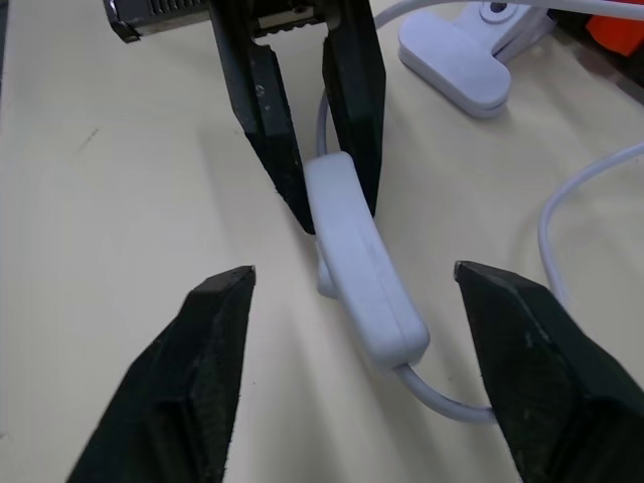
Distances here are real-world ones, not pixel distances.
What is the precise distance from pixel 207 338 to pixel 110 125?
0.18 meters

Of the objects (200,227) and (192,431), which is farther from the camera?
(200,227)

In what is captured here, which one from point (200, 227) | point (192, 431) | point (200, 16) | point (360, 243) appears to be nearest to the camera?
point (192, 431)

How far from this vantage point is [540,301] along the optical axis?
0.239ft

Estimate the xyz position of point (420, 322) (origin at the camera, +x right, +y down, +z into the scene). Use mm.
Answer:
(23, 18, 88)

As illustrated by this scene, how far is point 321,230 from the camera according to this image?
0.330 feet

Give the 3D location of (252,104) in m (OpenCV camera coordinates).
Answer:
(-0.018, -0.039, 0.112)

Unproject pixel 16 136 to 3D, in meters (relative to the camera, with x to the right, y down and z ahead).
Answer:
(-0.153, -0.054, 0.200)

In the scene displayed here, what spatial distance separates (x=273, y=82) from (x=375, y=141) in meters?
0.03

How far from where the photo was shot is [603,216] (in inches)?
7.75

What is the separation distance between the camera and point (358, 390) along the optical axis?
0.16 m

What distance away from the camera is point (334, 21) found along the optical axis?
122mm

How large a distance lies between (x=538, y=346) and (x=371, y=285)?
36 millimetres

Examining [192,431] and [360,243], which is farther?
[360,243]

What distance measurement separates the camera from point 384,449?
0.490 feet

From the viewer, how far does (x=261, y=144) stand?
11.2cm

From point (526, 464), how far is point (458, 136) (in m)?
0.18

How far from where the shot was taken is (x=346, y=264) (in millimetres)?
94

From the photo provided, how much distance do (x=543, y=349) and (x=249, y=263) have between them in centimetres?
13.2

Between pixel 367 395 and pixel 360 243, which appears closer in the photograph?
pixel 360 243

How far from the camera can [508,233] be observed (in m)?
0.19

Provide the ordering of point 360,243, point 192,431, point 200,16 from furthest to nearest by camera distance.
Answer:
point 200,16
point 360,243
point 192,431

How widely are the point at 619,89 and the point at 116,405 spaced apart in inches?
11.88
